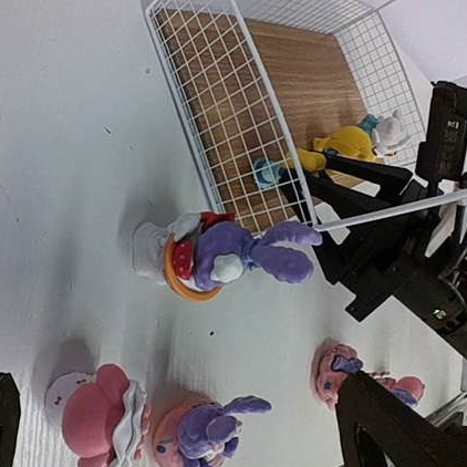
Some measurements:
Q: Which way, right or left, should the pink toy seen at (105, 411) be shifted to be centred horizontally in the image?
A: right
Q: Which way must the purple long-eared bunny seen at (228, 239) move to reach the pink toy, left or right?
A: left
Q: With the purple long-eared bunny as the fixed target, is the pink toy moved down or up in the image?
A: up
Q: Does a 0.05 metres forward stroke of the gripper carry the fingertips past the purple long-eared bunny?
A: No.
